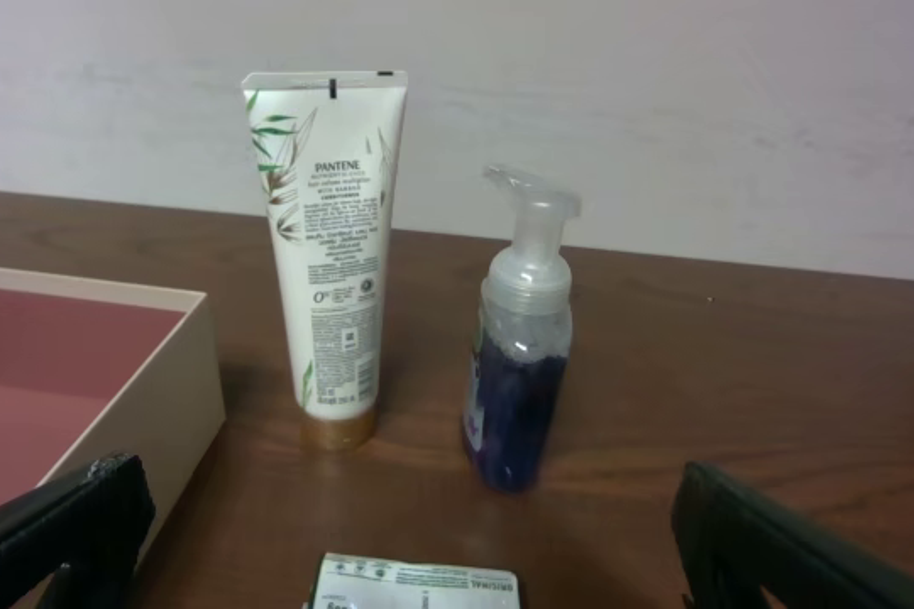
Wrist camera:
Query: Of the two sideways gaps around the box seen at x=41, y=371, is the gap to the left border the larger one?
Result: No.
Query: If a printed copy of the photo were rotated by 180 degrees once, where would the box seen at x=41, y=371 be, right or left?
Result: Right.
